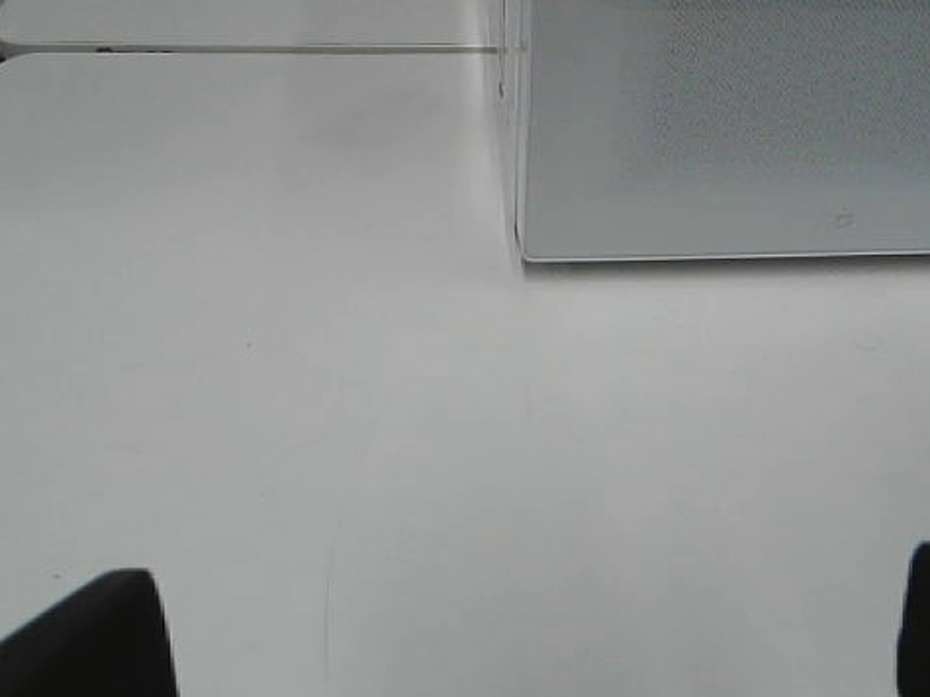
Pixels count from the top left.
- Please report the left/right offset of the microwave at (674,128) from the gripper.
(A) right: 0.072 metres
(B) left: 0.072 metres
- A
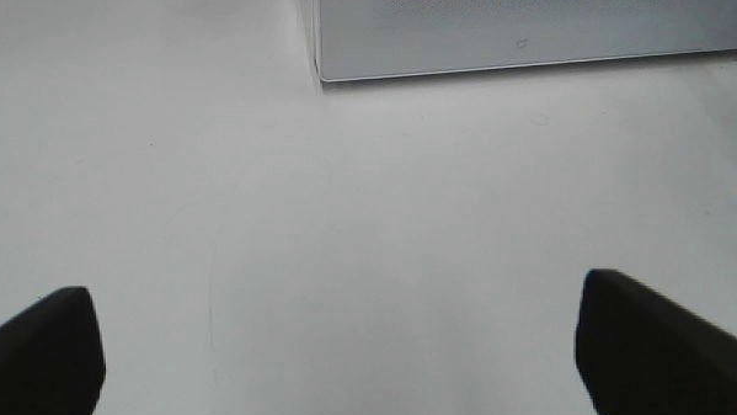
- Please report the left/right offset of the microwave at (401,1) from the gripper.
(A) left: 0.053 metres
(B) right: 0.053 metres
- B
